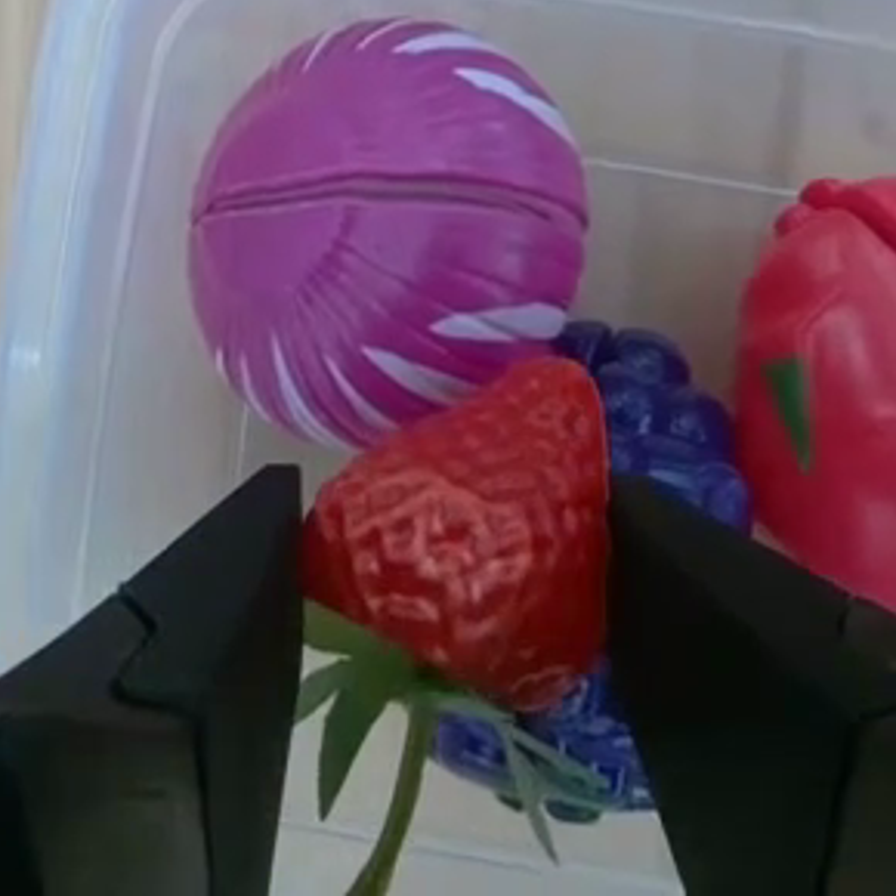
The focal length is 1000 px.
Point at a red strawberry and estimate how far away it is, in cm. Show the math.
Position in the image: (458, 542)
Edge pixels: (307, 532), (607, 532)
Span in the image = 607 - 307 = 300 px
Real span ≈ 2.8 cm
Depth = focal length × real span / span in the image = 1000 × 2.8 / 300 = 9.3 cm
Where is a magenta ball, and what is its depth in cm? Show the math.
Position in the image: (387, 196)
Edge pixels: (198, 315), (563, 126)
Span in the image = √((563 - 198)² + (315 - 126)²) = 411 px
Real span ≈ 5.0 cm
Depth = focal length × real span / span in the image = 1000 × 5.0 / 411 = 12.2 cm
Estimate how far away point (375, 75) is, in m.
0.115
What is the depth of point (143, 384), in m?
0.162
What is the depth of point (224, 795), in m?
0.064
